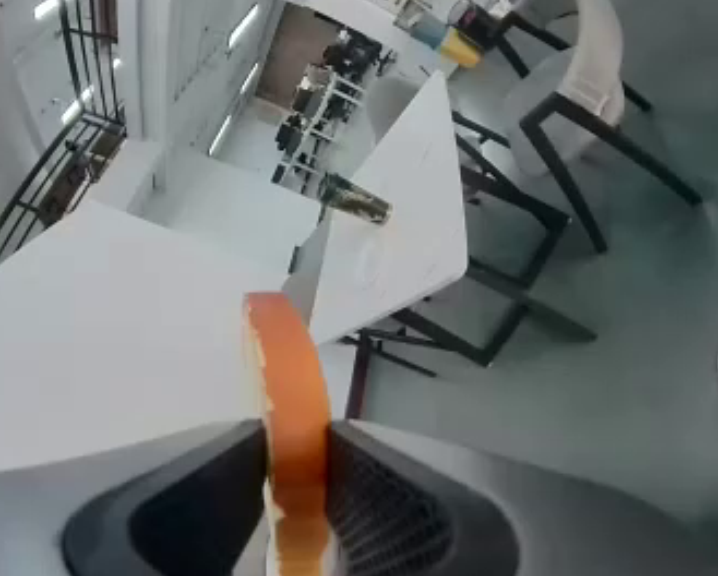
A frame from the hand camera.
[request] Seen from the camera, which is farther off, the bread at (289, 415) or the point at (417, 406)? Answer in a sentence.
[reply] Depth comparison of the bread at (289, 415) and the point at (417, 406): the farther is the point at (417, 406).
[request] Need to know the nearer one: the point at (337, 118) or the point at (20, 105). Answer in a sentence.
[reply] Measured from the camera, the closer of the point at (337, 118) and the point at (20, 105) is the point at (20, 105).
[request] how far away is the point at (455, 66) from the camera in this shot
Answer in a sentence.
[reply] By my estimate, the point at (455, 66) is 2.23 metres from the camera.
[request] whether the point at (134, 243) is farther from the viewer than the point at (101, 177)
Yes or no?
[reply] no
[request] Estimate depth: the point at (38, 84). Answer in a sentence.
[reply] The estimated depth of the point at (38, 84) from the camera is 2.85 metres.
